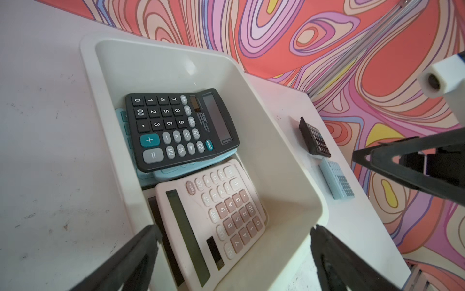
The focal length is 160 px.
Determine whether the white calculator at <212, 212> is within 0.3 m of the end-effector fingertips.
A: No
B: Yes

B

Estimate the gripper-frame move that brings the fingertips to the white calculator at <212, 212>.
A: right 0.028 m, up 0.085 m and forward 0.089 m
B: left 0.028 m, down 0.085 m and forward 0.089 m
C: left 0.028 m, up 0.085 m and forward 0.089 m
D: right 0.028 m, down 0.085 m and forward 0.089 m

B

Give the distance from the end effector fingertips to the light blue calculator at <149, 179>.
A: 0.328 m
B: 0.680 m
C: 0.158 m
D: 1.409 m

C

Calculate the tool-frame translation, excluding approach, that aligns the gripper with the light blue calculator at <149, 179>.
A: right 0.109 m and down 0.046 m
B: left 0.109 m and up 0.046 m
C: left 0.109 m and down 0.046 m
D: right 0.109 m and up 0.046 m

C

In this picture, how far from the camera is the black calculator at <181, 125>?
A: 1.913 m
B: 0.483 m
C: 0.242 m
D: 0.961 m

C

